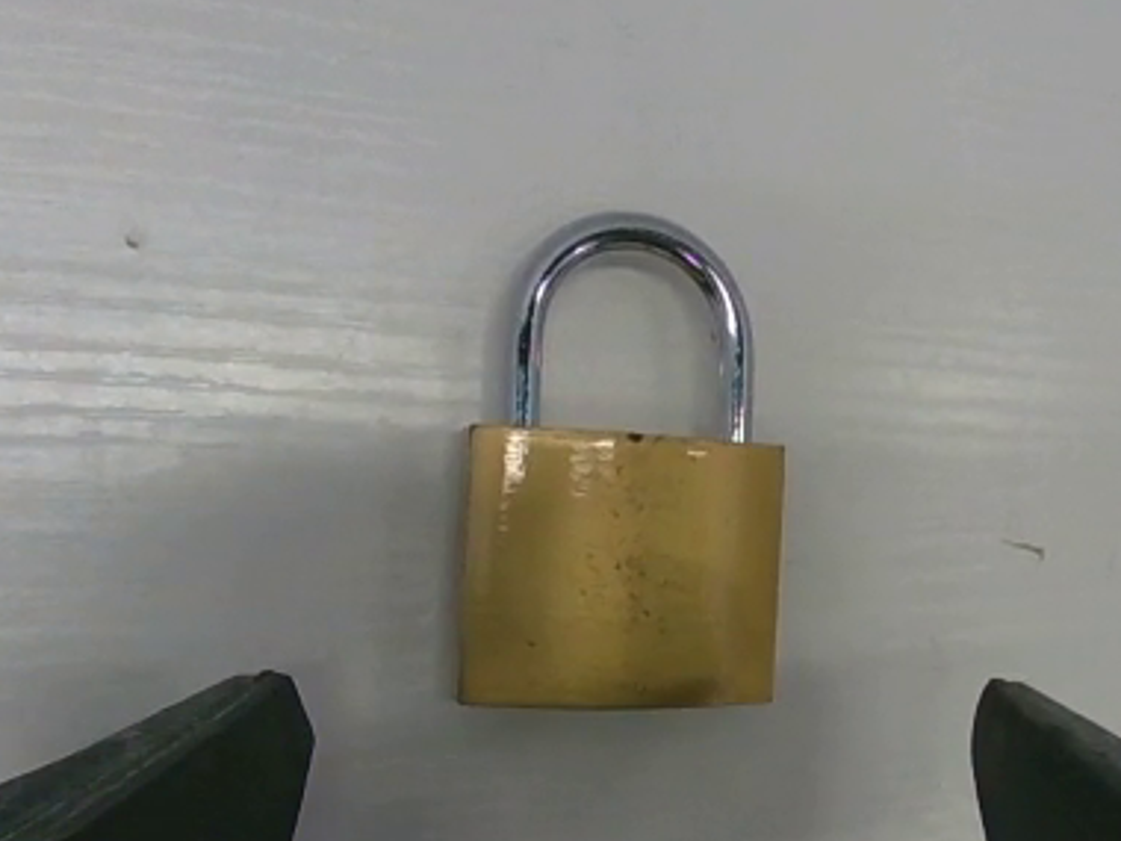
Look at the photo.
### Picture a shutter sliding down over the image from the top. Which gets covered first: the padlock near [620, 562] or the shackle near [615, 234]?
the shackle

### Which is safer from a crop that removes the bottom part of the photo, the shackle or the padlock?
the shackle

